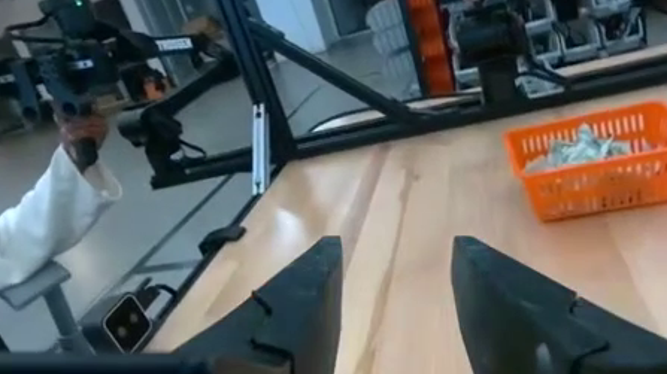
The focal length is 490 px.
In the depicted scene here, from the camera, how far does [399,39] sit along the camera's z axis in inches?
103.79

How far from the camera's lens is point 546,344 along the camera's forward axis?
0.213 ft

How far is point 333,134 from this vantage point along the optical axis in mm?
816

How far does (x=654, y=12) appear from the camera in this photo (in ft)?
11.194

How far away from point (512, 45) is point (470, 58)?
0.192ft

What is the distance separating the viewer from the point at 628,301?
0.323 meters

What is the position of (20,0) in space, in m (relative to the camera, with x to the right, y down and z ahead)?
(-2.994, -1.784, 4.633)

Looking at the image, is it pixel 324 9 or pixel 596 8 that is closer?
pixel 596 8

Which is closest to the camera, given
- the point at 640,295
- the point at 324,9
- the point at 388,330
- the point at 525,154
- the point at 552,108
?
the point at 640,295

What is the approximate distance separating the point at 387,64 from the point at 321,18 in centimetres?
248.9

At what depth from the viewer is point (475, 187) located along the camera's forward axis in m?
0.535

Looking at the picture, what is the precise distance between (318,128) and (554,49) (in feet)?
5.314

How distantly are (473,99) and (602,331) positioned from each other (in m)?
0.722

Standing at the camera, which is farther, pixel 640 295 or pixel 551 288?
pixel 640 295

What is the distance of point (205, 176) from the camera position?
2.850ft

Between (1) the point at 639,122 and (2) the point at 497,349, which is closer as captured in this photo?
(2) the point at 497,349

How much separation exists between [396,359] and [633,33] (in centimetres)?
217.5

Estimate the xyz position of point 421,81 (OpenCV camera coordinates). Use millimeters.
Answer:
(479, -577, 2605)

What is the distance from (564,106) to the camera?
2.156 ft

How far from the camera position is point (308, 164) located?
2.540ft

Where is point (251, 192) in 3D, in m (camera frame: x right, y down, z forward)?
(-0.124, 0.008, 0.738)

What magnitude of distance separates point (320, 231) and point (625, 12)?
1.997 metres

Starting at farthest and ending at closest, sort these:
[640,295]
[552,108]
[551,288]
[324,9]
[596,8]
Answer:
[324,9], [596,8], [552,108], [640,295], [551,288]
